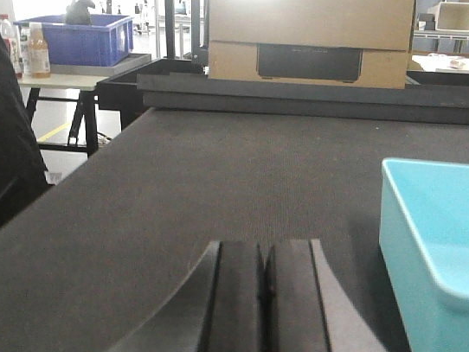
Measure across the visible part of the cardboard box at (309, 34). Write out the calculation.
Real span ≈ 46.6 cm
Edges: (209, 29), (410, 40)
Apparent span = √((410 - 209)² + (40 - 29)²) = 201 px
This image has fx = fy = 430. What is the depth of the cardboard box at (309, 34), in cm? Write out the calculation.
Depth = focal length × real span / apparent span = 430 × 46.6 / 201 = 99.7 cm
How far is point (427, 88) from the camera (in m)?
1.012
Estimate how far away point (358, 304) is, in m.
0.401
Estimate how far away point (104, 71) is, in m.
1.471
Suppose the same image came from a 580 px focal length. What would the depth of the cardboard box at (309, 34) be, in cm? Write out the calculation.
Depth = focal length × real span / apparent span = 580 × 46.6 / 201 = 134.5 cm
